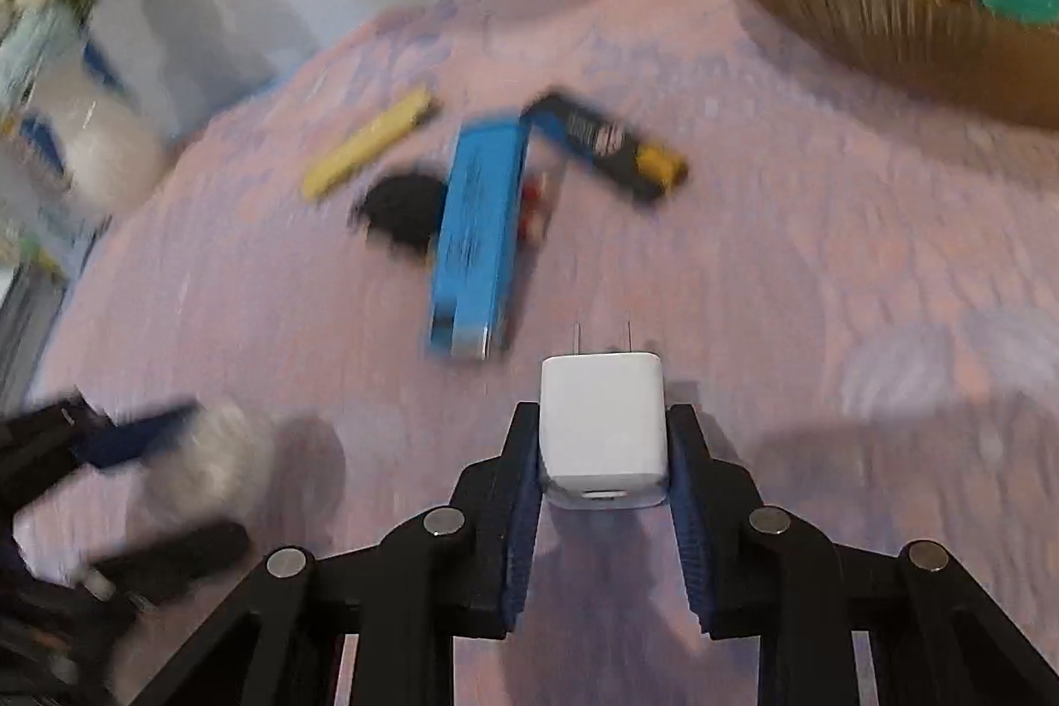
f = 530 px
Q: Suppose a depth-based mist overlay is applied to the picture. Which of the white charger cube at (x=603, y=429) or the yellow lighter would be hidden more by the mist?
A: The yellow lighter
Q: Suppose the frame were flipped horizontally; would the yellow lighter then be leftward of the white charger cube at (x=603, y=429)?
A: No
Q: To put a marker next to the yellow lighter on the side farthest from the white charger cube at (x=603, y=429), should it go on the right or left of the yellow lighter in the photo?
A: Left
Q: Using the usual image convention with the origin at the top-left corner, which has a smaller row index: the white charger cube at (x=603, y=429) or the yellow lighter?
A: The yellow lighter
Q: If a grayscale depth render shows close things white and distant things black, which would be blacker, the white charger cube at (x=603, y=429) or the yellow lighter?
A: The yellow lighter
